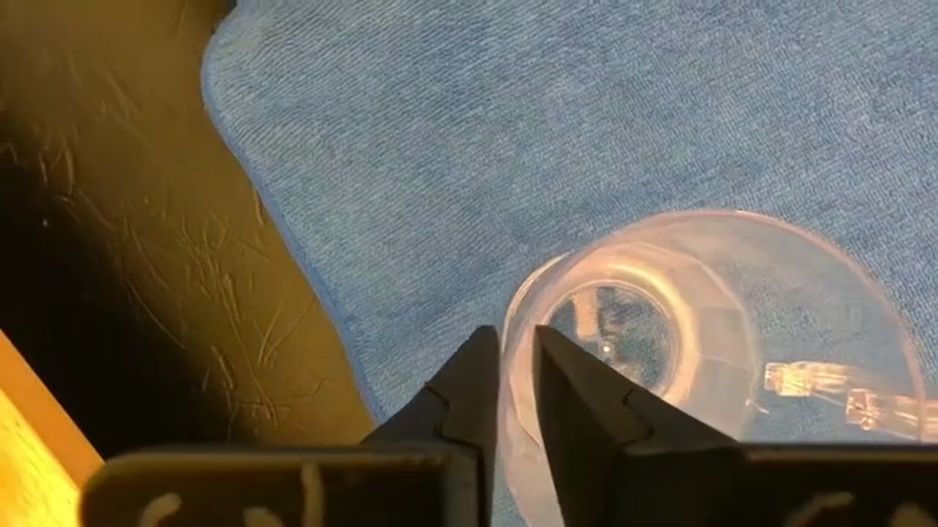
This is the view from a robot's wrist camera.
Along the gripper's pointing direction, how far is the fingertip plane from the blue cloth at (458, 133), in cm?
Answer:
The along-axis distance from the fingertips to the blue cloth at (458, 133) works out to 5.5 centimeters.
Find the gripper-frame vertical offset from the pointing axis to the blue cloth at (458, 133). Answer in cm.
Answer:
The up/down offset of the blue cloth at (458, 133) from the tool axis, in gripper coordinates, is 4.4 centimeters up.
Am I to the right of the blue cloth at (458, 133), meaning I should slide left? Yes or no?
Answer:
Yes
